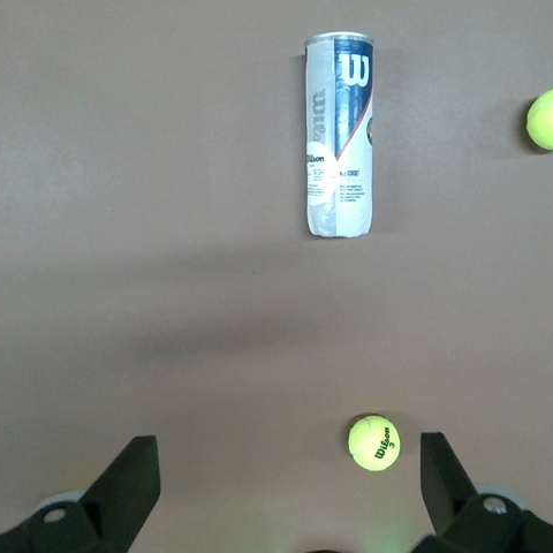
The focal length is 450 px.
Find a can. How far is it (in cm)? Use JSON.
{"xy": [338, 57], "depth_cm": 45.0}
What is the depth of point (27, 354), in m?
0.604
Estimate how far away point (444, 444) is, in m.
0.137
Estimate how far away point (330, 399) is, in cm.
61.1
